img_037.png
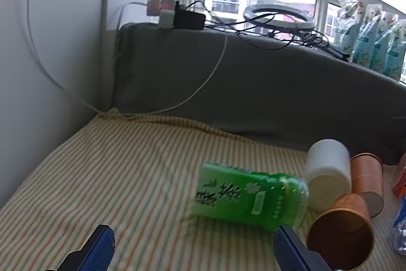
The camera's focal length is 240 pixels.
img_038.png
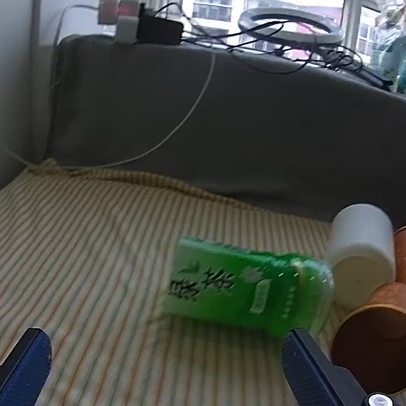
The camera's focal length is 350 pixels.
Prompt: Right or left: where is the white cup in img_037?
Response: Right

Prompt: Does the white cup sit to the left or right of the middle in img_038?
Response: Right

